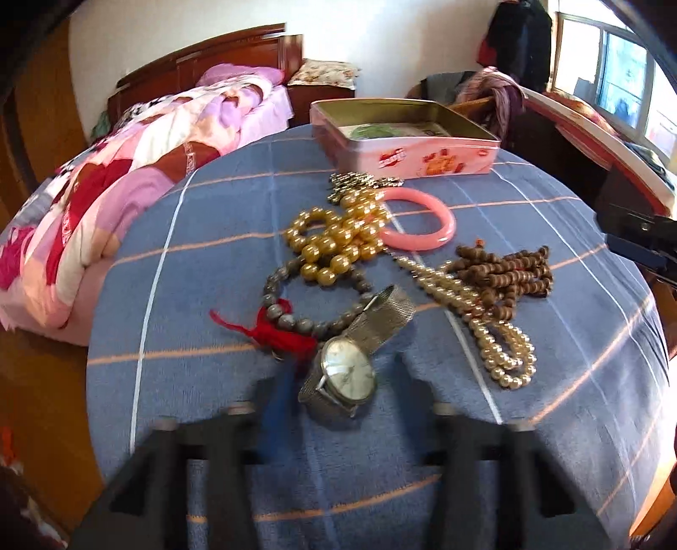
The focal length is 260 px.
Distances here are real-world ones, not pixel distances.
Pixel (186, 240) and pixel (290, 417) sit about 15.3 cm from each other.
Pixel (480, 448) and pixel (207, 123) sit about 86.4 cm from each other.
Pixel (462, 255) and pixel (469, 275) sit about 1.9 cm from each other.
